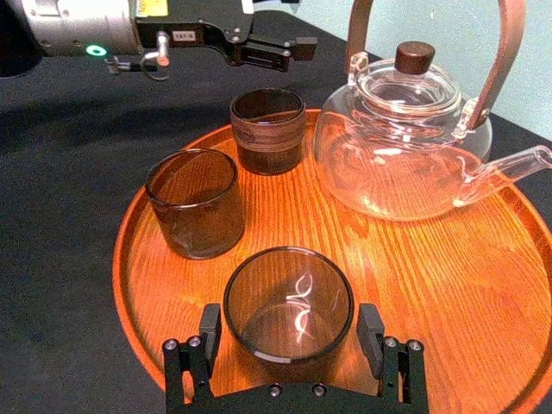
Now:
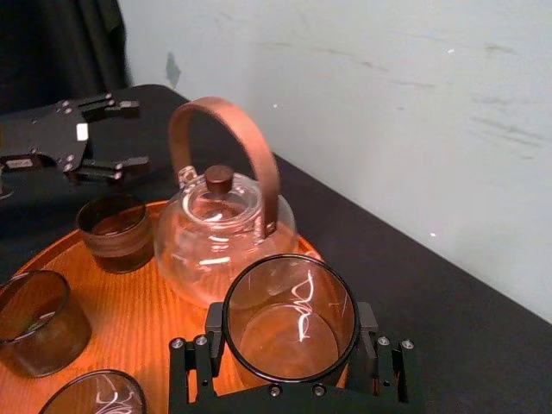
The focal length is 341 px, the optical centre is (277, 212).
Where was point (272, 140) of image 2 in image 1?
hidden
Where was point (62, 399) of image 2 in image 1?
[247, 270]
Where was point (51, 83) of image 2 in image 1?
hidden
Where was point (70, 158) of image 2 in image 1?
[237, 30]
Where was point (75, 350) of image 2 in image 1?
[232, 238]
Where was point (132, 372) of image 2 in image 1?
hidden
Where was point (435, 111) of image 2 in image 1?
out of view
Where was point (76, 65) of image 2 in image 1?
out of view
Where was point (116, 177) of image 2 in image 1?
[285, 54]
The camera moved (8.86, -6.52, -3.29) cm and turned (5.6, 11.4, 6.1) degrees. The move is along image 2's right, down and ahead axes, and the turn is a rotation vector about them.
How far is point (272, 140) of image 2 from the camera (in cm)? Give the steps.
Same point in image 1: hidden, so can't triangulate
Depth by eye ≈ 57.0 cm
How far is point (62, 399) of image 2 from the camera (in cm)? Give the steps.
Same point in image 1: (247, 270)
Lens distortion: small
Corrected for the turn = (247, 270) rotated by (-5.6, -11.4, -6.1) degrees = (184, 315)
Parallax in x = 184 − 62 = 122 px
Pixels from centre = 184 − 277 = -93 px
Depth = (focal length × move right − pixels from centre × move ahead) / parallax = (341 × 8.86 − (-93) × (-3.29)) / 122 = (3021.26 − 305.97) / 122 = 2715.29 / 122 = 22.3 cm
